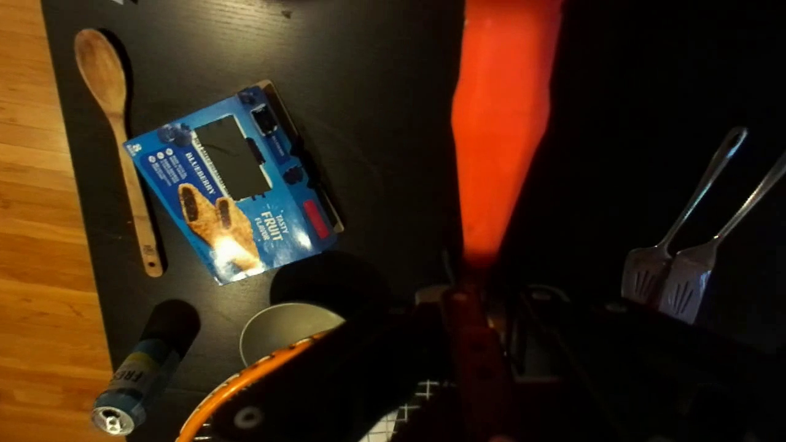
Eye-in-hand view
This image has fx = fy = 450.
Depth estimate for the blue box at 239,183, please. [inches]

~19.5 in

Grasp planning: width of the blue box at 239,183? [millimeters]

~166 mm

